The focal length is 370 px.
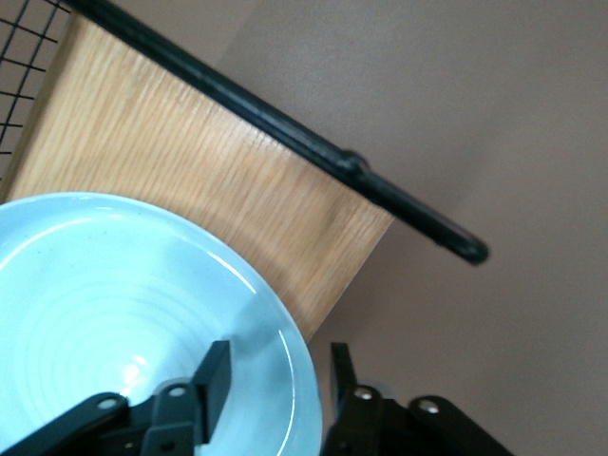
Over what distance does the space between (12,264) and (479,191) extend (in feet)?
0.985

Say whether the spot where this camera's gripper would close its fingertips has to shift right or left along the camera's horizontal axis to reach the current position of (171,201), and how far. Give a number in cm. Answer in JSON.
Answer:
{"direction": "left", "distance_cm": 4.5}

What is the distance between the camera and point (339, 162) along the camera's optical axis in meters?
0.134

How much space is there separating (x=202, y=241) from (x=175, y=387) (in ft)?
0.175

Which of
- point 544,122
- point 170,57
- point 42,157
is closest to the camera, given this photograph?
point 170,57

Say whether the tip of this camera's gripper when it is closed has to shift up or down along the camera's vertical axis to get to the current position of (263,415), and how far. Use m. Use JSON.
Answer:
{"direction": "down", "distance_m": 0.022}

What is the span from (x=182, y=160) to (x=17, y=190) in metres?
0.077

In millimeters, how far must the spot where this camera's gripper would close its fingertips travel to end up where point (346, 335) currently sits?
173

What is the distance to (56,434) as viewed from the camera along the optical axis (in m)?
0.096

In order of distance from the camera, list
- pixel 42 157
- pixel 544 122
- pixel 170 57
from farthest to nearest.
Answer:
1. pixel 544 122
2. pixel 42 157
3. pixel 170 57

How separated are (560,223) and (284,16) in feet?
0.894

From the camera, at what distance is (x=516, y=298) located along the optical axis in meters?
0.306

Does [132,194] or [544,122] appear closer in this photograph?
[132,194]

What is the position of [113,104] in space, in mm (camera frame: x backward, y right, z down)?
(-147, -78, -51)

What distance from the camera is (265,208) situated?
151 millimetres

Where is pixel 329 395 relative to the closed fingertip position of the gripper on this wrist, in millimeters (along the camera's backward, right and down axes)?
(-173, 32, 93)

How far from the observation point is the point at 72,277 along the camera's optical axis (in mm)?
152

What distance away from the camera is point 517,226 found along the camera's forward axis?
296 mm

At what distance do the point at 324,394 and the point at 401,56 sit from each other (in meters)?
0.296

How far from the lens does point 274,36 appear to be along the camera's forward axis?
11.28 inches

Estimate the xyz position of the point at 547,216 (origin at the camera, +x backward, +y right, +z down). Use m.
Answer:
(-0.292, 0.193, -0.011)

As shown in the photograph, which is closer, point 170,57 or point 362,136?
point 170,57

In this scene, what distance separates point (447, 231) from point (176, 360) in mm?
122

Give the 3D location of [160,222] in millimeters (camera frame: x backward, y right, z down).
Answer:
(-145, -58, -3)

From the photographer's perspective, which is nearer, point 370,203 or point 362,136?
point 370,203

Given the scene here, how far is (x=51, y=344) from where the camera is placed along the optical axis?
15.8 cm

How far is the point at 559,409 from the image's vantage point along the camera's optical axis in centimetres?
32.0
